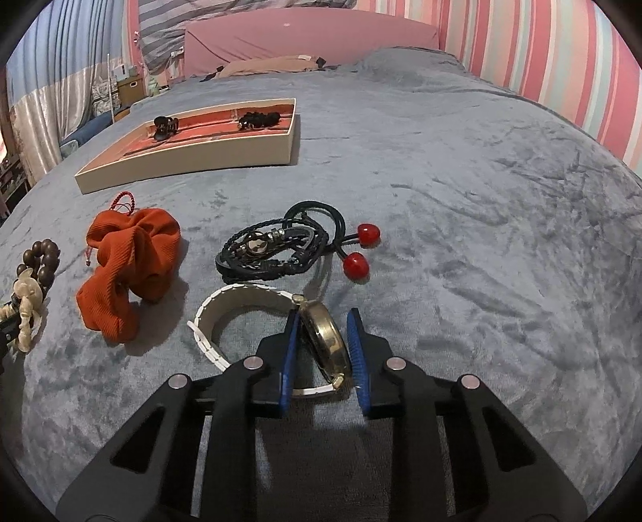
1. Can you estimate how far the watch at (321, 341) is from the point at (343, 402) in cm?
~4cm
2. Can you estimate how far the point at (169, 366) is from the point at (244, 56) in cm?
~201cm
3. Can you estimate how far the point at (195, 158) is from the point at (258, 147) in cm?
~7cm
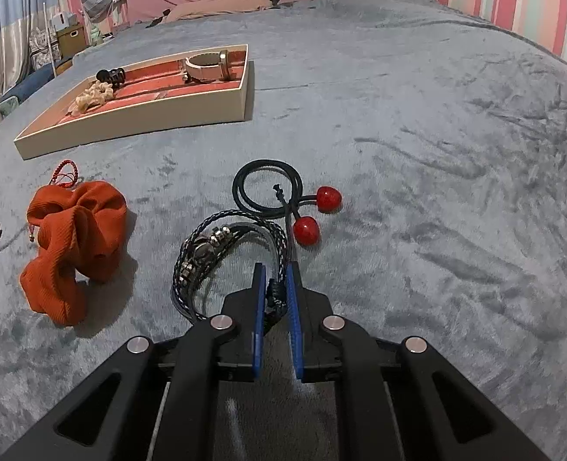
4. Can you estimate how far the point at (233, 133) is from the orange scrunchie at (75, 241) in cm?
~17cm
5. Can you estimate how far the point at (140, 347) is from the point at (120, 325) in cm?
~8cm
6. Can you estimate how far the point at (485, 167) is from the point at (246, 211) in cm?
~22cm
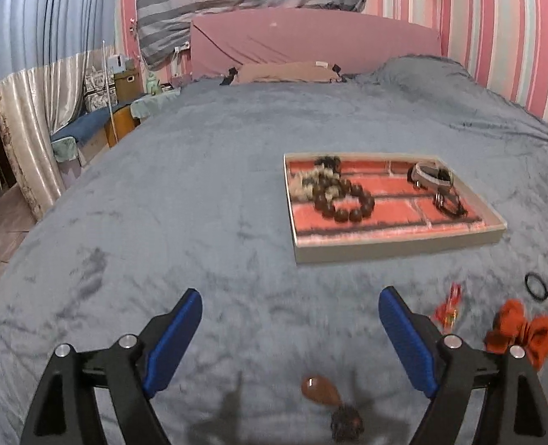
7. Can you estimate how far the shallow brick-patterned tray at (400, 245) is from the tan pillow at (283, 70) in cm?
~158cm
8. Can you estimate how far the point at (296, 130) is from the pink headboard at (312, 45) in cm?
~135cm
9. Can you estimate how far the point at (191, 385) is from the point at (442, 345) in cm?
~20cm
